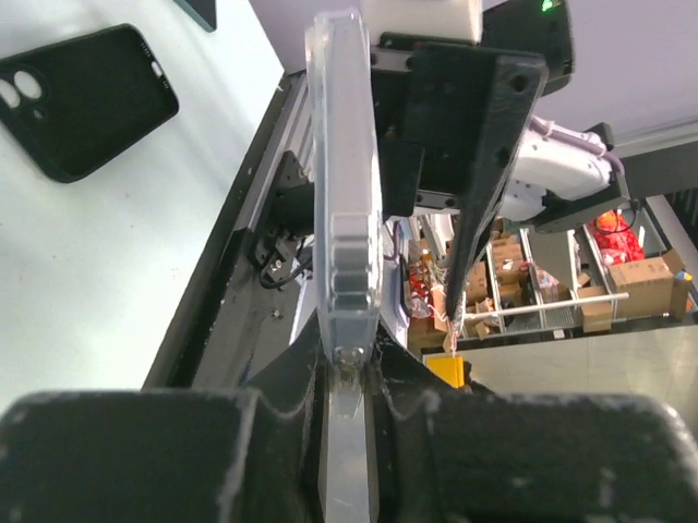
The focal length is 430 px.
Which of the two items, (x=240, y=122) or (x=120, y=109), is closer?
(x=120, y=109)

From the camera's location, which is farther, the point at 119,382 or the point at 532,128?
the point at 532,128

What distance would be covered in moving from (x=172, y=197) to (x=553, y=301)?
4580mm

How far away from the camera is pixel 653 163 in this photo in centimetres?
84.3

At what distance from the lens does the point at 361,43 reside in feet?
0.301

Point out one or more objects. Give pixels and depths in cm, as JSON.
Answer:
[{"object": "black case", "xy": [82, 98], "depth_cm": 29.4}]

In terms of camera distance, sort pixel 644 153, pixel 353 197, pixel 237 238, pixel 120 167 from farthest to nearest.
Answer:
pixel 644 153 → pixel 237 238 → pixel 120 167 → pixel 353 197

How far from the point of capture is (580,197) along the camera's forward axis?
47.7 centimetres

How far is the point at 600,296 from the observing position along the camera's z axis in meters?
4.116

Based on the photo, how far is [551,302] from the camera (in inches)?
171.12

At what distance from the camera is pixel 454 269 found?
205mm

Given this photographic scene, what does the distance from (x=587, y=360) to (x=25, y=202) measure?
196.92 inches

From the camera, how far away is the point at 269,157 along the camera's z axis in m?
0.541

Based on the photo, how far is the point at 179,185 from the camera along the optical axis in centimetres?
37.7

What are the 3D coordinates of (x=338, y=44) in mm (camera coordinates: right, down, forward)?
(-3, -47, 91)

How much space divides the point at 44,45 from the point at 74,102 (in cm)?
3.8

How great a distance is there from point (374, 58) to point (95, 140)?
21.1 cm

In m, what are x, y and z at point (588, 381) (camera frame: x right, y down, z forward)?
(2.455, 1.221, 4.402)
